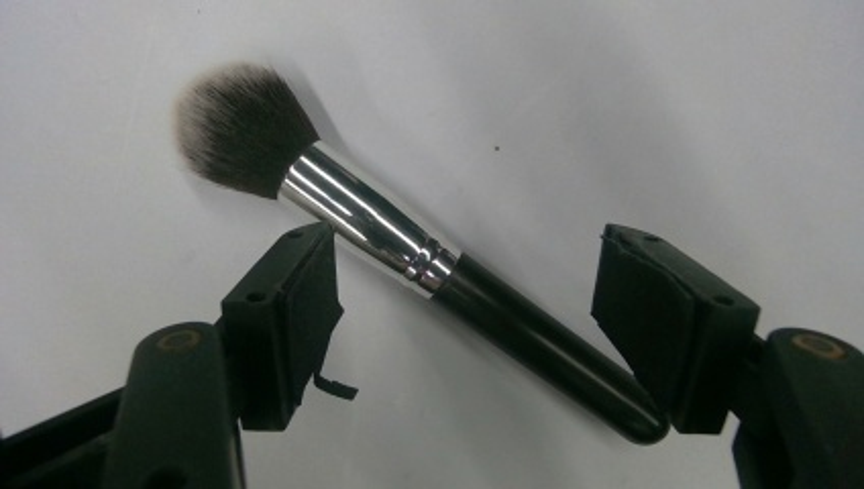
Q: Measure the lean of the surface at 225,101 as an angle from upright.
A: 82 degrees
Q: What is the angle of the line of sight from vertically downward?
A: 3 degrees
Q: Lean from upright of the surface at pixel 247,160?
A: 61 degrees
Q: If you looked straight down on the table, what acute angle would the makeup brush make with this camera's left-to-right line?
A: 40 degrees
